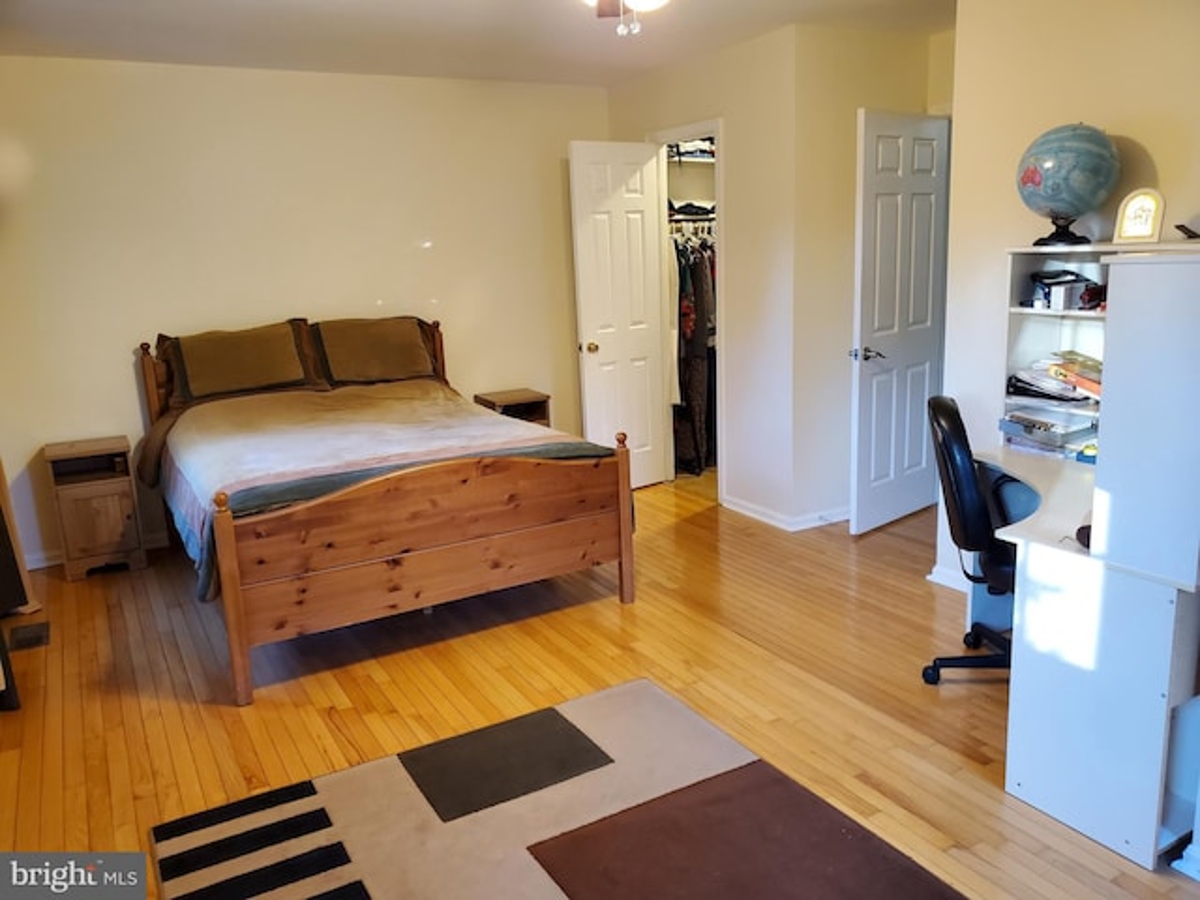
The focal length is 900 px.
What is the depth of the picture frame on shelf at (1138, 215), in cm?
272.7
